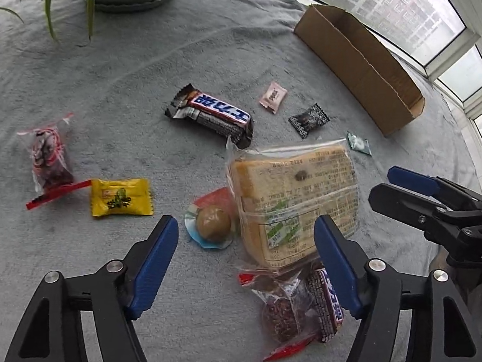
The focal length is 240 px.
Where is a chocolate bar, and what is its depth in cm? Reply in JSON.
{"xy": [227, 120], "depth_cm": 19.9}
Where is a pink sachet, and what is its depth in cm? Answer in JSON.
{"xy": [271, 99], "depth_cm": 25.6}
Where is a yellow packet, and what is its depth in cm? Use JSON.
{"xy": [110, 196], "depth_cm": 14.3}
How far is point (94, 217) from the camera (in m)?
0.14
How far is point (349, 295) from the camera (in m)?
0.06
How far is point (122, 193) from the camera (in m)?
0.15
